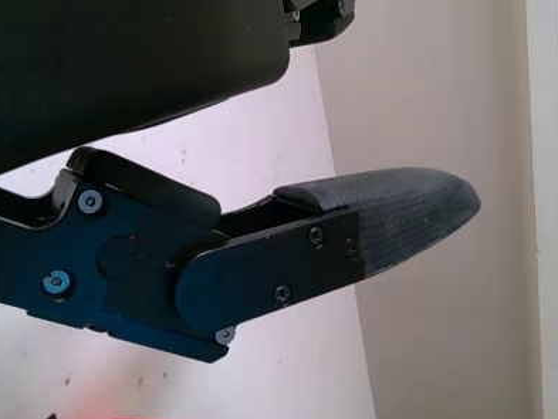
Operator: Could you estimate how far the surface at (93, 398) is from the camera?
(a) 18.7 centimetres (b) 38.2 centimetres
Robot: a
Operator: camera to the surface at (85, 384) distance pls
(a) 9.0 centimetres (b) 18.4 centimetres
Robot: b
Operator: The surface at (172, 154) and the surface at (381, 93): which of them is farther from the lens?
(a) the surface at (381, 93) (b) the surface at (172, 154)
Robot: a
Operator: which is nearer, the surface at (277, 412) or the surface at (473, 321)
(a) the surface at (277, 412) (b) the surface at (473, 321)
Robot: a
